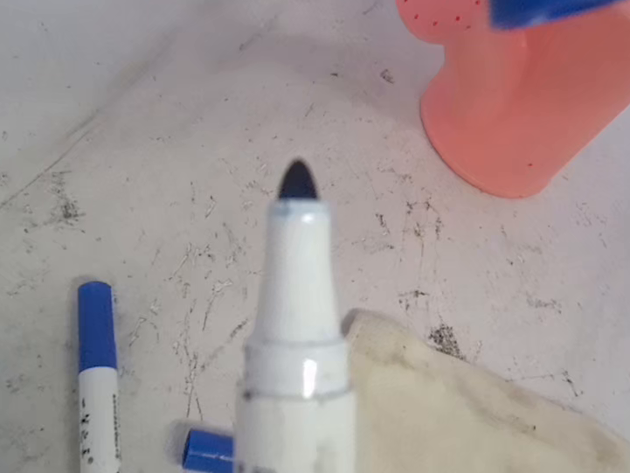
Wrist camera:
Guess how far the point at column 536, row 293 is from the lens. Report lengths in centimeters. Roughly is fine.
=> 33 cm
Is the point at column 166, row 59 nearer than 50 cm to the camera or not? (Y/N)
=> Y
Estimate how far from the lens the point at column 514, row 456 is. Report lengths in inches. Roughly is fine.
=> 10 in
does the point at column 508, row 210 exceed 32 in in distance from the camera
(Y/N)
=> N
